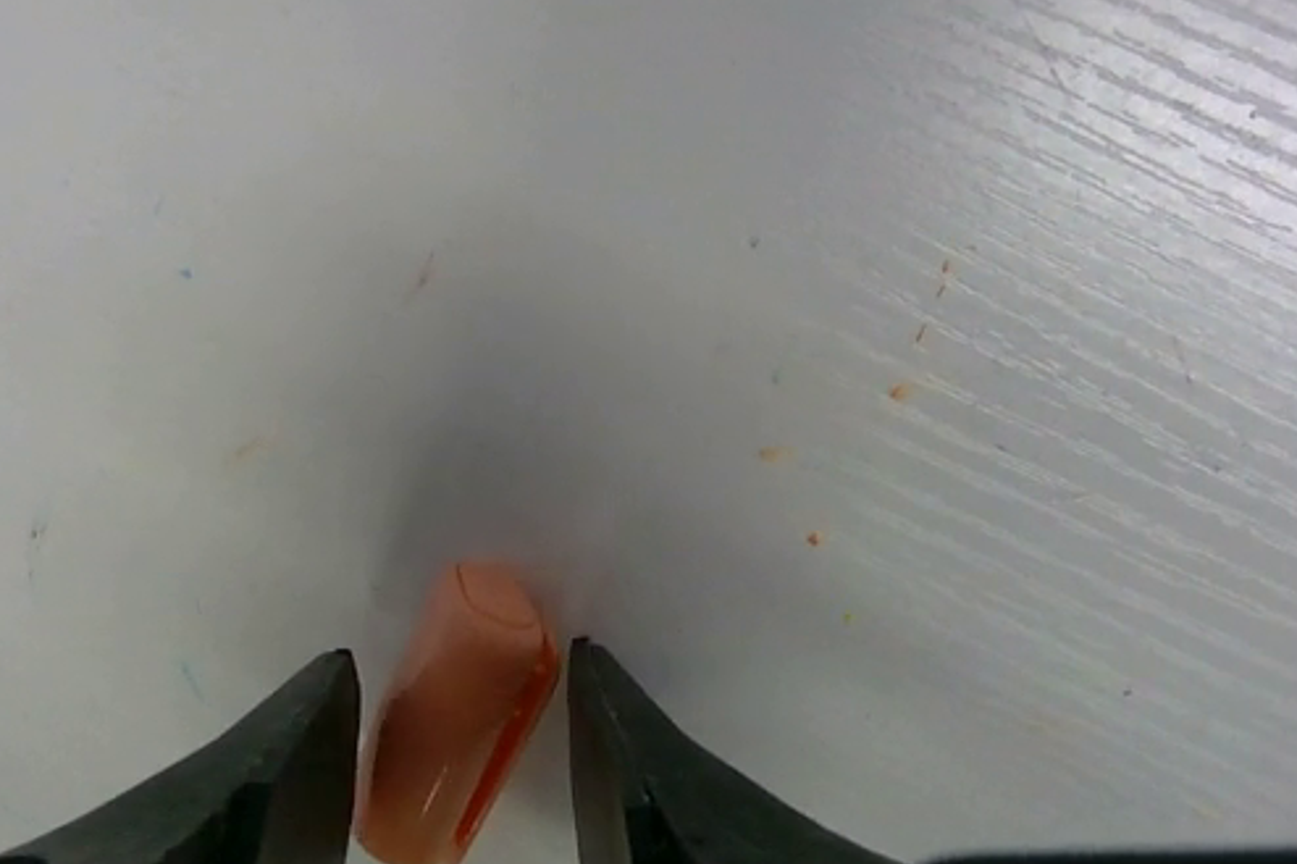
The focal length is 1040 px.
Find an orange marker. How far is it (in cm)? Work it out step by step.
Pixel: (473, 686)
Edges: (390, 691), (520, 747)
Apparent span = sqrt((520 - 390)^2 + (747 - 691)^2) = 142 px
Physical span ≈ 2.0 cm
Depth = focal length * physical span / apparent span = 1040 * 2.0 / 142 = 14.6 cm
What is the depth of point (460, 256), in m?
0.147
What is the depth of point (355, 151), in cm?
14.8
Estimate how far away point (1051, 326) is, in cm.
12.8
